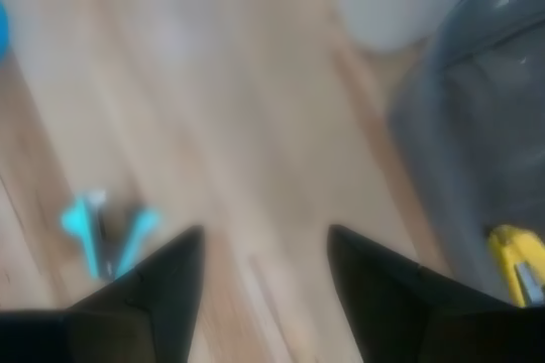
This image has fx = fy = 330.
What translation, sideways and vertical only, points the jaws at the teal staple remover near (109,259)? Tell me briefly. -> I'd say 8.9 cm left and 5.7 cm down.
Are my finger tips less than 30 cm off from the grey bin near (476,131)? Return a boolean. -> True
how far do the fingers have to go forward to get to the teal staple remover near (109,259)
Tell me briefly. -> Estimated 7.1 cm.
